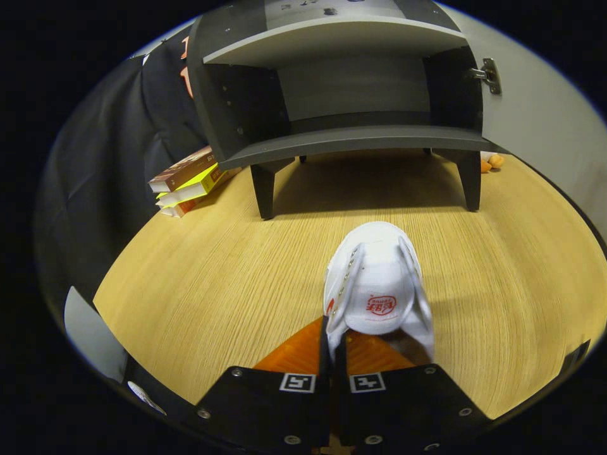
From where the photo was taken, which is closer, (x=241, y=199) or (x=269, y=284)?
(x=269, y=284)

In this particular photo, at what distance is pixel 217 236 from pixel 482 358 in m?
0.402

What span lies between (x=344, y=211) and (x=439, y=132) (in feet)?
0.604

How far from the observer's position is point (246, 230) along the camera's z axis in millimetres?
323

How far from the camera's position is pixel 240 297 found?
0.223 metres

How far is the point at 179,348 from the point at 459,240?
38.4 cm

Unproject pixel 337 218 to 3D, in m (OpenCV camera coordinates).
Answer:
(0.047, -0.014, 0.285)

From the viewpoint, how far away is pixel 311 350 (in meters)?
0.097

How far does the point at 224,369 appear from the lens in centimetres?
15.2

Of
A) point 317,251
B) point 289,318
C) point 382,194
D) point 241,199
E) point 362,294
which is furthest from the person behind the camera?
point 241,199

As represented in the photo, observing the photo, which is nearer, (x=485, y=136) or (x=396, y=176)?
(x=485, y=136)

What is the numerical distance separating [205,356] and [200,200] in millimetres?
425

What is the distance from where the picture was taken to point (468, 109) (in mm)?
170

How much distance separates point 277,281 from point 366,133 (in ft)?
0.745

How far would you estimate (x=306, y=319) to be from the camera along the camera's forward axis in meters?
0.180

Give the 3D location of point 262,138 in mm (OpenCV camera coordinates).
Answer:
(-78, -180, 331)

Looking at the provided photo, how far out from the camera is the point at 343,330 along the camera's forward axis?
0.115 meters

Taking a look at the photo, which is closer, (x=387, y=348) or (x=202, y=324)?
(x=387, y=348)

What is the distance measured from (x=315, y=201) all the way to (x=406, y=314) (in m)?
0.255

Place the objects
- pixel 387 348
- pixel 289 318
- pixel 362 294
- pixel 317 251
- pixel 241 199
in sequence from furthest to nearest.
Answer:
pixel 241 199, pixel 317 251, pixel 289 318, pixel 362 294, pixel 387 348

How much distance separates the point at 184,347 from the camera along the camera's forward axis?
0.595 feet

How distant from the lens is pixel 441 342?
0.400ft

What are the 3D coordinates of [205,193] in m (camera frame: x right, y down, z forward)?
(-0.216, -0.085, 0.413)
